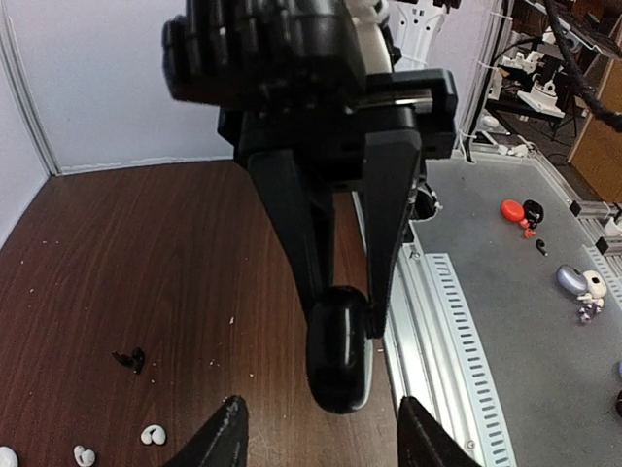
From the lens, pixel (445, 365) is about 14.0 inches away.
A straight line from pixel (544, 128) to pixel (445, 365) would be 144.5 inches long.
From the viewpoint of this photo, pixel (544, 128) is 112.1 inches away.
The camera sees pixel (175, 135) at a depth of 24.7 inches.
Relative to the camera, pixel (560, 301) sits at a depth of 16.5 inches.
